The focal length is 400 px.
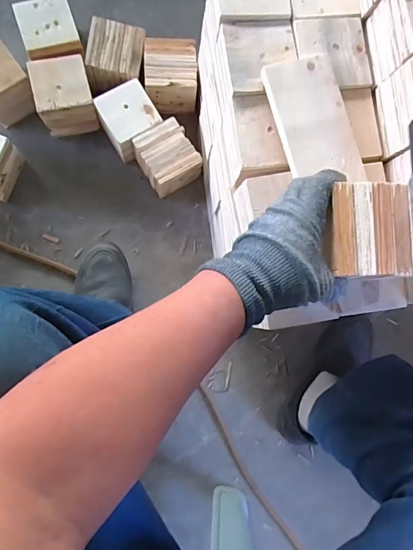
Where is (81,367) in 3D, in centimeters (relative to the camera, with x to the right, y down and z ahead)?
(-7.5, 5.6, 24.2)

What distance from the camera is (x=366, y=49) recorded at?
510 millimetres

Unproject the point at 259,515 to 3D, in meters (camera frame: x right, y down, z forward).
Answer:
(0.100, 0.451, 0.746)

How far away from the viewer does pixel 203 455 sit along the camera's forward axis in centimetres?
74.4

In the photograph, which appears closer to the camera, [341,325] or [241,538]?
[241,538]

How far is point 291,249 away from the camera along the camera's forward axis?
0.354m

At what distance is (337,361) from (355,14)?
0.550 metres

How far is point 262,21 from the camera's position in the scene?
19.76 inches

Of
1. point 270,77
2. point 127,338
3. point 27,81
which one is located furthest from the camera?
point 27,81

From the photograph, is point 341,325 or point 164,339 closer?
point 164,339

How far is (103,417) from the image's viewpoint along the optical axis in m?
0.228

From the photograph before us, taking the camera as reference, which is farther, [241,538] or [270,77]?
[241,538]

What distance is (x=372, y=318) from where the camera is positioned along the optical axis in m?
0.808

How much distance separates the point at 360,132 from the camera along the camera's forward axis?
0.497m

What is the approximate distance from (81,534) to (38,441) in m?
0.058

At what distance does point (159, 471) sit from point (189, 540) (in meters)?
0.131

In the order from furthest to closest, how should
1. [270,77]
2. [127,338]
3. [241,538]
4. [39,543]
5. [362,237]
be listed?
[241,538] → [270,77] → [362,237] → [127,338] → [39,543]

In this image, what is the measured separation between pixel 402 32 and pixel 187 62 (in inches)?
15.60

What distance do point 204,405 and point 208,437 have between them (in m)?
0.059

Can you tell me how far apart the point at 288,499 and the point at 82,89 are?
33.27 inches

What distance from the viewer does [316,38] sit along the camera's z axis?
0.502 metres

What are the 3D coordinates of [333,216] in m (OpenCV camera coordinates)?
(0.122, -0.056, 0.380)

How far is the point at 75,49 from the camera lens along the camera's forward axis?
2.390 feet
